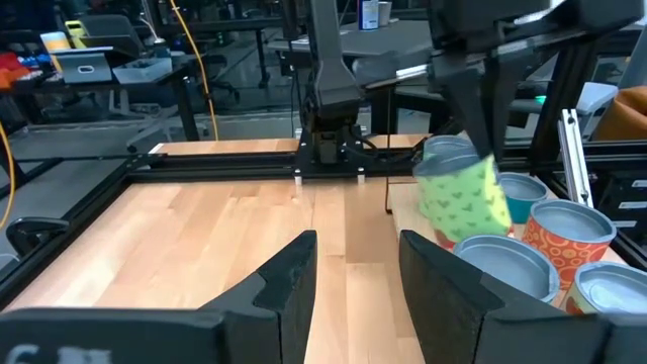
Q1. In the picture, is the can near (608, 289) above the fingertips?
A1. No

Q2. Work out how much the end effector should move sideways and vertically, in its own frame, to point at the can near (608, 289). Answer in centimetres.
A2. Right by 18.8 centimetres, then down by 9.2 centimetres

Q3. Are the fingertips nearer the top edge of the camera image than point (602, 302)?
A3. Yes

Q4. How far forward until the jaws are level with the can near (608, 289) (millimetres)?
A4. 94 millimetres

